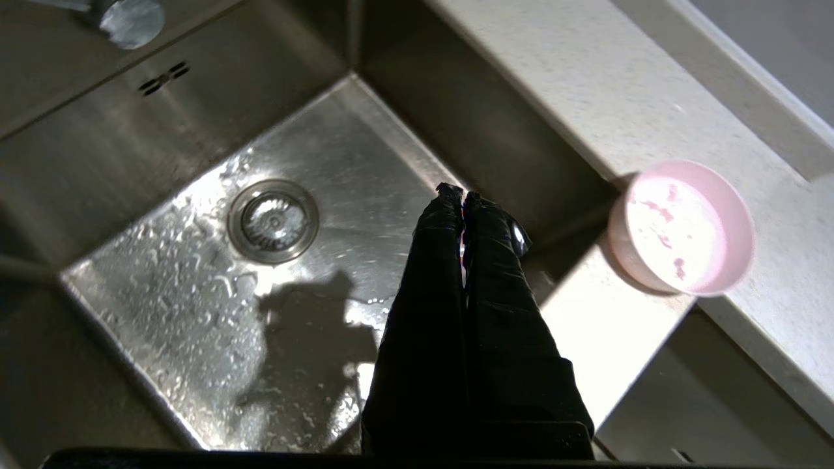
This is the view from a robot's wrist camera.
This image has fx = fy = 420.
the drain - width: 11.1cm
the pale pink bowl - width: 12.4cm
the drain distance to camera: 54.9cm
